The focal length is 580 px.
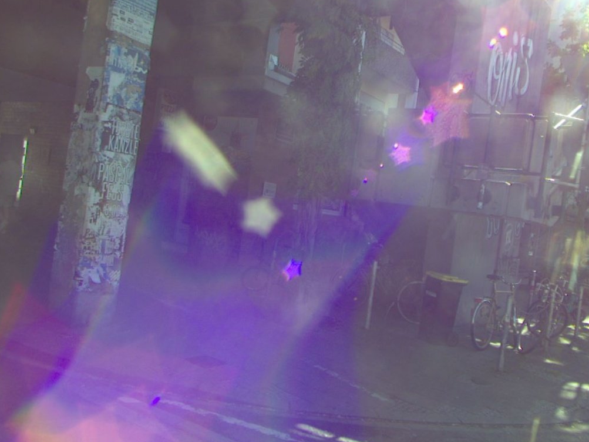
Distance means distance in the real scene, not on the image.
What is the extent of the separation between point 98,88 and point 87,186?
3.11 feet

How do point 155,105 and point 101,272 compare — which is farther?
point 155,105

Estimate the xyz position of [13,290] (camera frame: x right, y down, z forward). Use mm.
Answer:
(-3664, 873, 7821)

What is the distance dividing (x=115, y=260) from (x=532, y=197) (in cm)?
500

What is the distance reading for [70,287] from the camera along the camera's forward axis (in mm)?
5987

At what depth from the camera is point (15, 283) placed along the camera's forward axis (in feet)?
27.2

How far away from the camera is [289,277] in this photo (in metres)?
8.00

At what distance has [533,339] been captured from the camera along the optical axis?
28.3 ft

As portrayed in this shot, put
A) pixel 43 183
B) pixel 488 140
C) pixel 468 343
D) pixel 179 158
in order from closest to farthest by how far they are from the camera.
pixel 488 140 → pixel 468 343 → pixel 179 158 → pixel 43 183

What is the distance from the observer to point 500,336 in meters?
8.14

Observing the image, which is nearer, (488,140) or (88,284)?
(88,284)

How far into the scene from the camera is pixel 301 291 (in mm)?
7930

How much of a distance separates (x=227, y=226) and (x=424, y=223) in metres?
4.40

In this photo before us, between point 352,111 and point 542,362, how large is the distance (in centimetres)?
423

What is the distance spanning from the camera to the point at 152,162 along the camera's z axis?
1415cm

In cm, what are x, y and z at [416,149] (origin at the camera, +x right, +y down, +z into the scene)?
(170, -96, 795)

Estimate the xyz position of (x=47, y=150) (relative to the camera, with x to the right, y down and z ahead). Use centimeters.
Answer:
(-690, -190, 1670)

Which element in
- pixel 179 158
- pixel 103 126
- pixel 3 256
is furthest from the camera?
pixel 179 158

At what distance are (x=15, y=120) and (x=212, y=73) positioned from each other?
899 centimetres

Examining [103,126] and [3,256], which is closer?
[103,126]

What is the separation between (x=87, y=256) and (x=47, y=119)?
1237 centimetres

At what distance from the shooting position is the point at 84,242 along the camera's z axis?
19.5 feet

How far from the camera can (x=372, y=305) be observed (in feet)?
26.3
